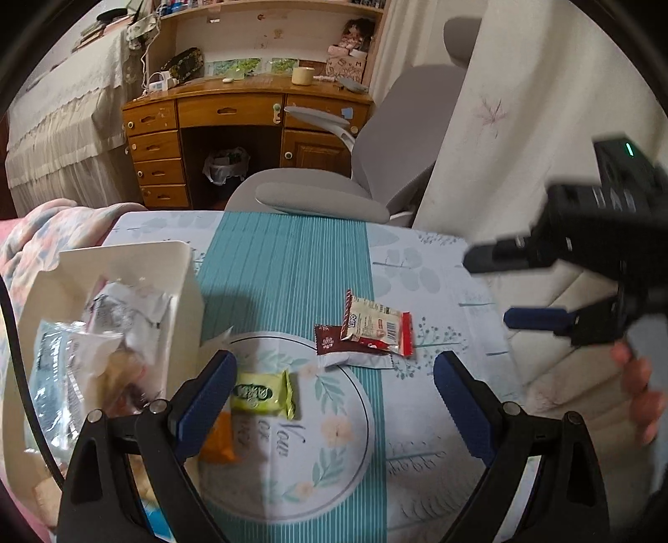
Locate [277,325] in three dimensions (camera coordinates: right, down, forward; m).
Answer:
(-0.062, 0.046, 0.280)

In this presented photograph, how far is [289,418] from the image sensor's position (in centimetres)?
21.5

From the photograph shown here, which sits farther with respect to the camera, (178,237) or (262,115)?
(262,115)

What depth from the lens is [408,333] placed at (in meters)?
0.281

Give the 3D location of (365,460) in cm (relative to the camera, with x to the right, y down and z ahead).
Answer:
(3.2, 17.1, 20.5)

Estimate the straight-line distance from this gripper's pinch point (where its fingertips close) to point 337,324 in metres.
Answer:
0.164

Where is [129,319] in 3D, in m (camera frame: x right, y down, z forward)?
(-0.205, 0.037, 0.200)

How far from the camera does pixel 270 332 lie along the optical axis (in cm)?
27.3

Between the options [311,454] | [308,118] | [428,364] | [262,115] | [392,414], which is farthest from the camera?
[262,115]

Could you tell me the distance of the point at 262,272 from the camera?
1.050 ft

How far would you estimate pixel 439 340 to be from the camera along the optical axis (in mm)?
301

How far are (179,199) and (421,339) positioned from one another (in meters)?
1.365

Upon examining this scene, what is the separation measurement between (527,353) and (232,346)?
1.243 feet

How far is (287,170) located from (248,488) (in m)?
0.893

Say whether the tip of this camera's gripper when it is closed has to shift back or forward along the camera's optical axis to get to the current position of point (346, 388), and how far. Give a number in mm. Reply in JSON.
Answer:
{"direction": "forward", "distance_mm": 119}

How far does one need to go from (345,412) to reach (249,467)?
109 mm

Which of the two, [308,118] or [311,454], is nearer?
[311,454]

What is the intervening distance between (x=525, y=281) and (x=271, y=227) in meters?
0.383

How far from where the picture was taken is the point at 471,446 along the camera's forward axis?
0.065 m

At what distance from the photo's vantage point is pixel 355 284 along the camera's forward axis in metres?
0.334

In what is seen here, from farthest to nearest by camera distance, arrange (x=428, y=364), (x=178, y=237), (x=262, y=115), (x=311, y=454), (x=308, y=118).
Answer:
(x=262, y=115) → (x=308, y=118) → (x=178, y=237) → (x=428, y=364) → (x=311, y=454)

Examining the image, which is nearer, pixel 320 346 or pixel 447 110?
pixel 320 346

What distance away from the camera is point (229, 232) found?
0.354 meters

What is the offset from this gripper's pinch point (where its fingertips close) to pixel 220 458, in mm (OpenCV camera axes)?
(-93, 112, 34)

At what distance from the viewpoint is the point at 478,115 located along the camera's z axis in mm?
276

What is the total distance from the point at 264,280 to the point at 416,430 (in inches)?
9.82

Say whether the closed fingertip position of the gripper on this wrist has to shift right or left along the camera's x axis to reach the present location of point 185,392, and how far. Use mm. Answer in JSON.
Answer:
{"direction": "left", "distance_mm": 53}
